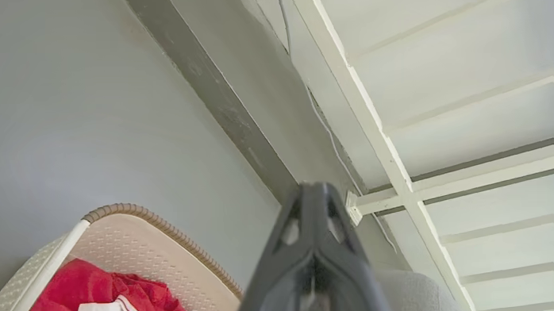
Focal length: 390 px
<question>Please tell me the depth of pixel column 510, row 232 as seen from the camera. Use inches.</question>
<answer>Depth: 39 in.</answer>
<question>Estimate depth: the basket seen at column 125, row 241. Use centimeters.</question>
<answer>About 47 cm from the camera.</answer>
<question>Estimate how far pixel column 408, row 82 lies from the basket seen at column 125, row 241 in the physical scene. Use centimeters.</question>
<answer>That's roughly 87 cm.</answer>
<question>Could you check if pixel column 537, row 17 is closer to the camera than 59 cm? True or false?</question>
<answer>false</answer>
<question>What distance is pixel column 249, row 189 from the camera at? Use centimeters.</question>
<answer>Around 84 cm.</answer>
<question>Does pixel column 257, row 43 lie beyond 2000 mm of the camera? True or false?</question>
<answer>false</answer>
